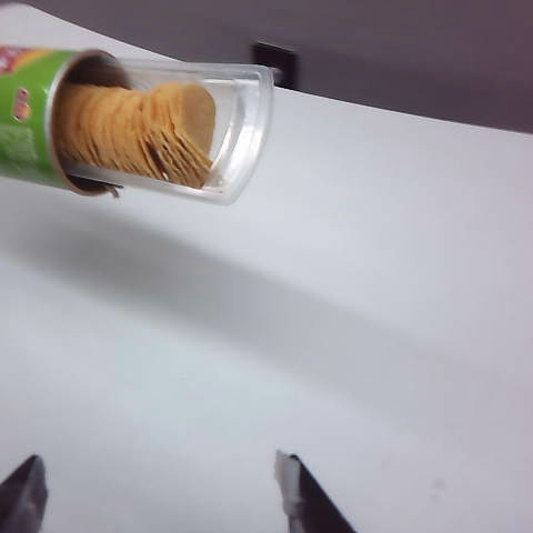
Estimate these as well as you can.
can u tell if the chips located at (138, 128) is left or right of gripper I'm going with left.
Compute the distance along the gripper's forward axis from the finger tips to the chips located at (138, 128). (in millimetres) Approximately 144 millimetres.
